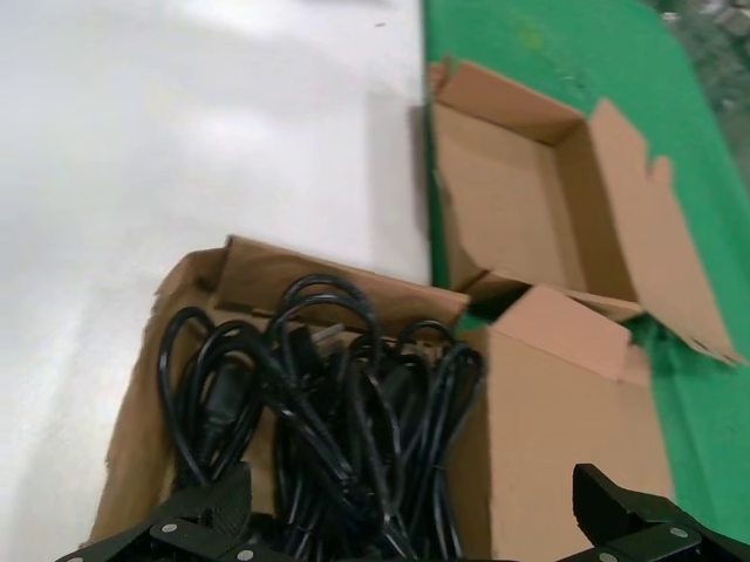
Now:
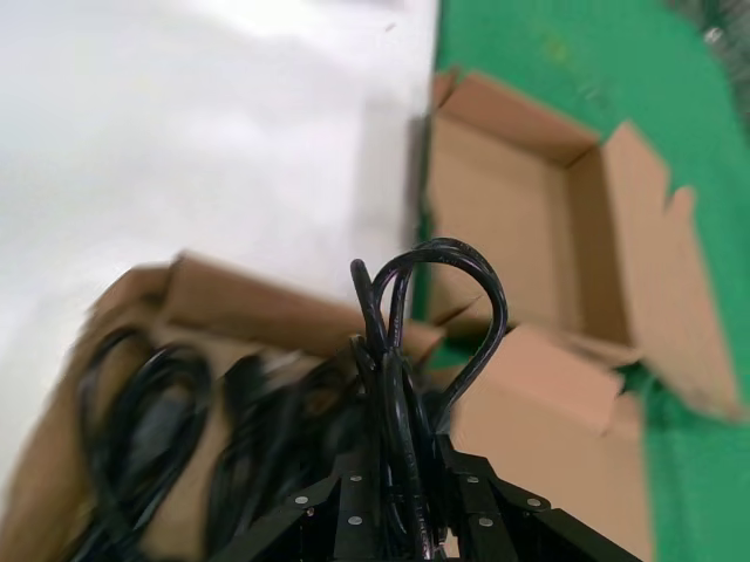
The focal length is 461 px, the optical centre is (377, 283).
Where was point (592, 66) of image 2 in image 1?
[566, 50]
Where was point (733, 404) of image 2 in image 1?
[728, 351]
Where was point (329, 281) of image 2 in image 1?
[357, 260]
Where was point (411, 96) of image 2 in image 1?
[408, 87]
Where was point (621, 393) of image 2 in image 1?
[630, 345]
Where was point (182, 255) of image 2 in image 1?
[234, 238]
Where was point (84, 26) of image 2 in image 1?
[102, 37]
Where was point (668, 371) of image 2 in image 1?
[667, 323]
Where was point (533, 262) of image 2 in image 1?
[536, 233]
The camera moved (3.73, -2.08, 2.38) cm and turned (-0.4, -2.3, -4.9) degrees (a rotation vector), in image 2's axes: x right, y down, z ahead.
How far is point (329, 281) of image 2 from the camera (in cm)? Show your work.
Match in image 1: (357, 260)
Lens distortion: small
Corrected for the turn = (357, 260) rotated by (0.4, 2.3, 4.9) degrees = (378, 256)
Disparity in x = 378 - 329 = 49 px
Pixels from centre = 378 - 377 = 1 px
Depth = (focal length × move right - pixels from centre × move ahead) / disparity = (461 × 3.73 - 1 × 2.38) / 49 = (1719.53 - 2.38) / 49 = 1717.15 / 49 = 35.0 cm
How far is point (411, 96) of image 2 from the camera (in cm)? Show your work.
Match in image 1: (408, 87)
Lens distortion: small
Corrected for the turn = (408, 87) rotated by (0.4, 2.3, 4.9) degrees = (444, 87)
Disparity in x = 444 - 411 = 33 px
Pixels from centre = 444 - 377 = 67 px
Depth = (focal length × move right - pixels from centre × move ahead) / disparity = (461 × 3.73 - 67 × 2.38) / 33 = (1719.53 - 159.46) / 33 = 1560.07 / 33 = 47.3 cm
